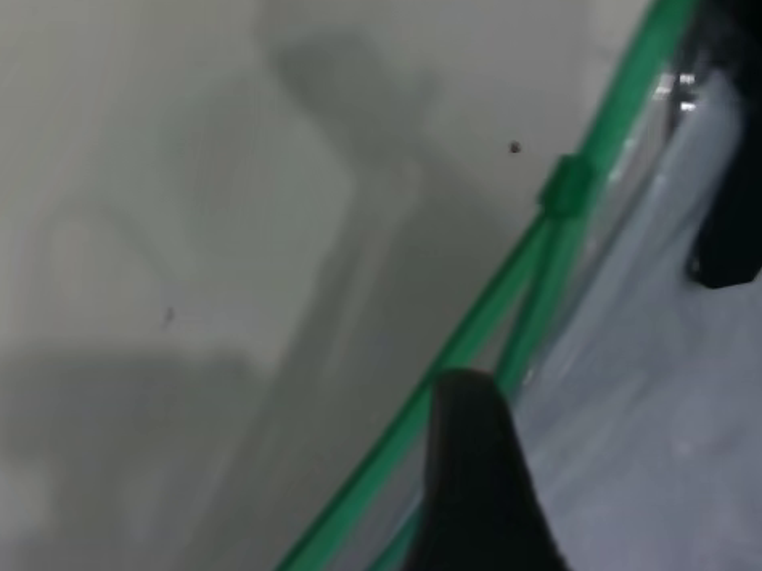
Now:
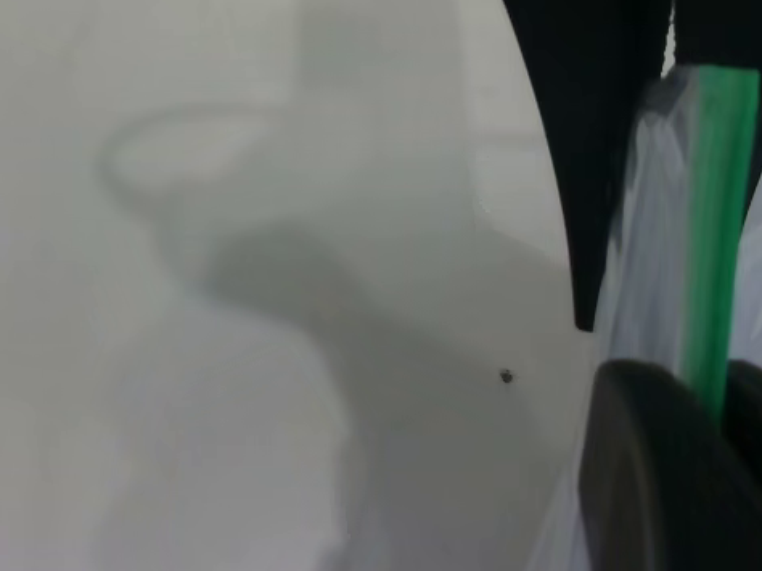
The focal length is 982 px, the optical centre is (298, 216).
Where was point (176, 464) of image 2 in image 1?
[209, 145]
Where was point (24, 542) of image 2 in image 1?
[72, 163]
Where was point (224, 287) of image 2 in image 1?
[293, 16]
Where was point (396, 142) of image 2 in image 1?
out of view
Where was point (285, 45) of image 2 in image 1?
out of view
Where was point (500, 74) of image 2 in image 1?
out of view
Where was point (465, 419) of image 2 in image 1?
[454, 192]
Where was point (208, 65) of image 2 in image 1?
out of view
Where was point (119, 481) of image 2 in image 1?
[160, 143]
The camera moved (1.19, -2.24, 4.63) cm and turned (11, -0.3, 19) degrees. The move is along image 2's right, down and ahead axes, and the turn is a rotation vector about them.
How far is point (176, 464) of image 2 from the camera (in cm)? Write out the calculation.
In image 1: (209, 145)
Lens distortion: small
Without the rotation = (209, 145) rotated by (-11, 0.3, -19) degrees = (226, 363)
Disparity in y = 363 - 464 = -101 px
Pixels from centre = 363 - 216 = 147 px
Depth = (focal length × move down - pixels from centre × move ahead) / disparity = (982 × (-2.24) - 147 × 4.63) / (-101) = (-2199.68 - 680.61) / (-101) = -2880.29 / (-101) = 28.5 cm
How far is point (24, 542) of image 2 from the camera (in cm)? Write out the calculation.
In image 1: (72, 163)
Lens distortion: small
Without the rotation = (72, 163) rotated by (-11, 0.3, -19) degrees = (100, 426)
Disparity in y = 426 - 542 = -116 px
Pixels from centre = 426 - 216 = 210 px
Depth = (focal length × move down - pixels from centre × move ahead) / disparity = (982 × (-2.24) - 210 × 4.63) / (-116) = (-2199.68 - 972.3) / (-116) = -3171.98 / (-116) = 27.3 cm
